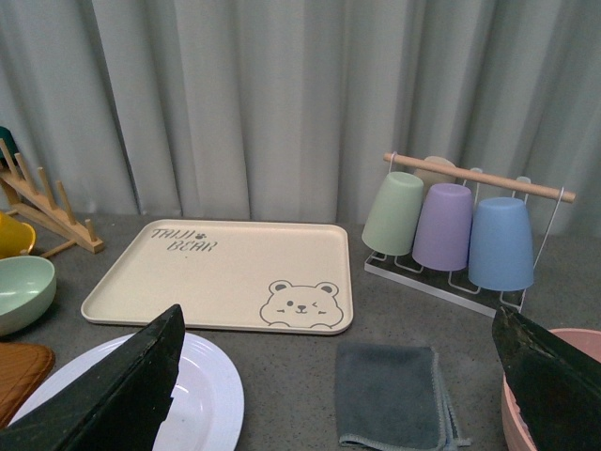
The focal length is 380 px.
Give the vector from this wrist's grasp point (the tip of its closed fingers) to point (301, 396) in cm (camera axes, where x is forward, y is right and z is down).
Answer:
(31.5, -0.7, 16.3)

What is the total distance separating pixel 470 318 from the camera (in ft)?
1.73

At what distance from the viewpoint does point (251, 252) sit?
2.204 feet

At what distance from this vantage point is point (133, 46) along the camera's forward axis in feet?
1.99

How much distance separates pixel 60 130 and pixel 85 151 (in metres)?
0.05

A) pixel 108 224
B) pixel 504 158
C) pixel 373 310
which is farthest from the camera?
pixel 108 224

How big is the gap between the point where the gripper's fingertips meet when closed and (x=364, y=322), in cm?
44.0

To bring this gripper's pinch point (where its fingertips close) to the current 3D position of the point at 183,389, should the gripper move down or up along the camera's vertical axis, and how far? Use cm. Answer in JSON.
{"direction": "down", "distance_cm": 15.3}

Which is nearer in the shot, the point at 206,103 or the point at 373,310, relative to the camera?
the point at 373,310

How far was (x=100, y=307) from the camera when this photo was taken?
539mm

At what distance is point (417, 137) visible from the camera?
0.71m

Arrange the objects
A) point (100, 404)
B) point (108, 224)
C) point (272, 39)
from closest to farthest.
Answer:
point (100, 404)
point (272, 39)
point (108, 224)

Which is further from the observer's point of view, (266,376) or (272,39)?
(272,39)

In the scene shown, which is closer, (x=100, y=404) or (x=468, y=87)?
(x=100, y=404)

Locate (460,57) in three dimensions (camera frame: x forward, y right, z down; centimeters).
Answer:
(61.0, 26.2, -28.3)

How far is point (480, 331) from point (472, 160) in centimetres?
36.5

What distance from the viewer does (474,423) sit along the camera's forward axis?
385 millimetres

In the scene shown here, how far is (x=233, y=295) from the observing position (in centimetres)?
56.5

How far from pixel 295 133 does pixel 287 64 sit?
117 mm

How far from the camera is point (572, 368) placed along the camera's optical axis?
0.244 feet

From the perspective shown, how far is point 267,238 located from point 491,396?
44.3 cm

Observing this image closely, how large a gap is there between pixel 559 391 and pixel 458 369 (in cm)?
41.7

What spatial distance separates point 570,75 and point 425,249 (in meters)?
0.42

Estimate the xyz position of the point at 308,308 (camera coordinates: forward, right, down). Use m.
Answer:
(0.540, 0.010, 0.113)

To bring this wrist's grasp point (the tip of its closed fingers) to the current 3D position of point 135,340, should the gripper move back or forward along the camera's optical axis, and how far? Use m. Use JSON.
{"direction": "back", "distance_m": 0.018}

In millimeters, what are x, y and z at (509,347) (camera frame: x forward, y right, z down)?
(93, 52, 29)

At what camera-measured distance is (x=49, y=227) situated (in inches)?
28.80
